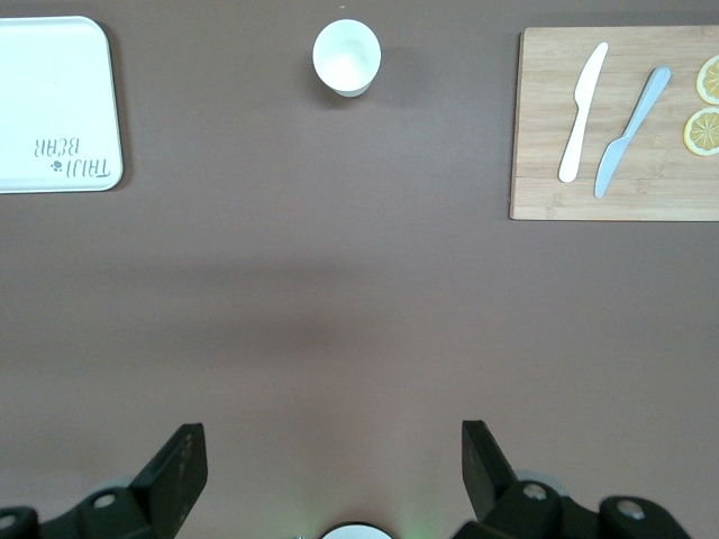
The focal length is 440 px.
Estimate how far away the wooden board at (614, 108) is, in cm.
54.8
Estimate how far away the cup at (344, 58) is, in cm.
47.8
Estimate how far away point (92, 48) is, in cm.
56.6
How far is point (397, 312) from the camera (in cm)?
61.7
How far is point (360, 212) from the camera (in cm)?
59.5
